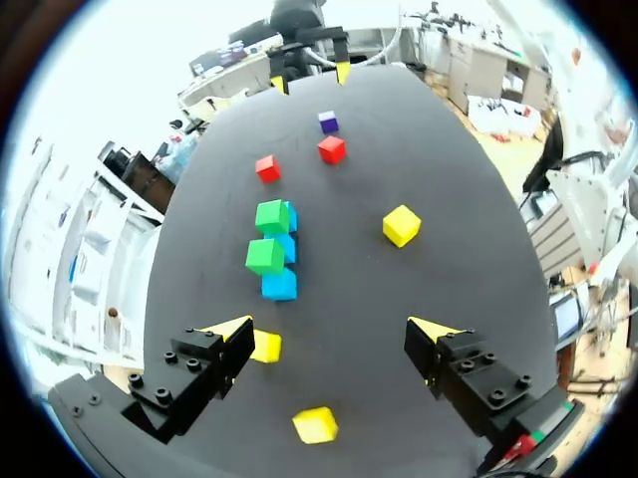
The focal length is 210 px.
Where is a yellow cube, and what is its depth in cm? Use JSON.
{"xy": [402, 224], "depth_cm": 21.6}
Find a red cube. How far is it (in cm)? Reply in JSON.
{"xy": [333, 146], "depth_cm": 29.5}
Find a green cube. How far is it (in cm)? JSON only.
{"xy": [264, 259], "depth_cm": 20.3}
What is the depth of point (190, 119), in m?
1.484
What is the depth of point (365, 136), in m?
0.335
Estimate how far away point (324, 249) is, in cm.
25.9
